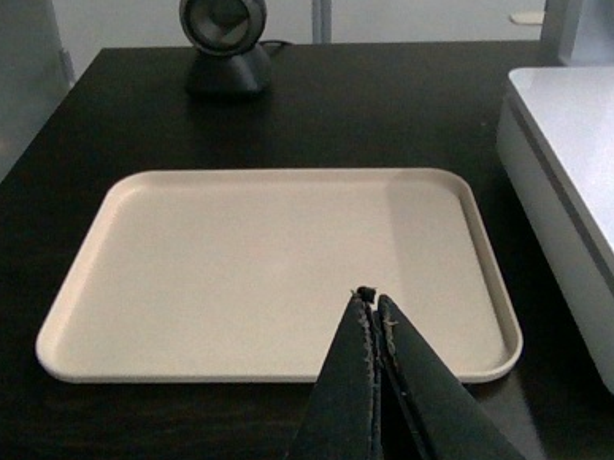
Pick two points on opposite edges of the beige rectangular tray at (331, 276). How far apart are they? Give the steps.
Actual size ≈ 30.2 cm
Edges: (69, 276), (498, 276)
Size in pixels = 498 - 69 = 429 px
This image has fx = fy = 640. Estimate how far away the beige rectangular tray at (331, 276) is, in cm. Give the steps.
Depth = focal length * actual size / size in pixels = 640 * 30.2 / 429 = 45.1 cm
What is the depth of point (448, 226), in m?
0.50
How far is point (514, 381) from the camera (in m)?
0.37
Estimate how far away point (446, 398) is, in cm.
7.5
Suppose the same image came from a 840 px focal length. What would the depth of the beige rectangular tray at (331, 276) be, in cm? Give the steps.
Depth = focal length * actual size / size in pixels = 840 * 30.2 / 429 = 59.1 cm
